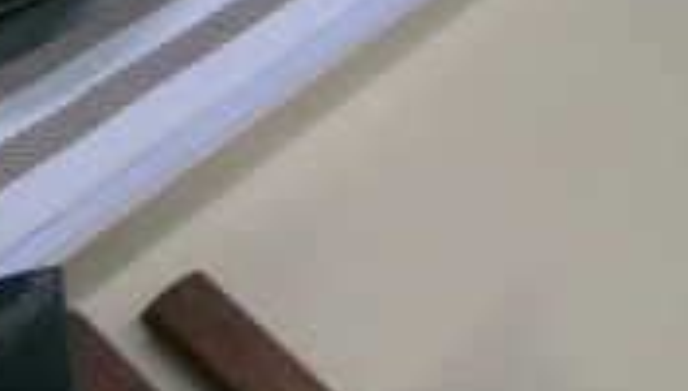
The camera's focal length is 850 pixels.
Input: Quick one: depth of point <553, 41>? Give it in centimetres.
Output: 25.3
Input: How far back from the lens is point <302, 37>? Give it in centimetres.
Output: 24.3
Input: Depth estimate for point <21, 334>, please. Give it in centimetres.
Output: 7.9
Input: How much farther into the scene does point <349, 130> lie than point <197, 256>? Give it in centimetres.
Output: 3.1
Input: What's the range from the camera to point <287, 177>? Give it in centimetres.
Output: 20.4
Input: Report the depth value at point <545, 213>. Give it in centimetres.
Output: 20.9
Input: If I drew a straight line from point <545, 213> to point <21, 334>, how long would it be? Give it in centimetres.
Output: 15.3
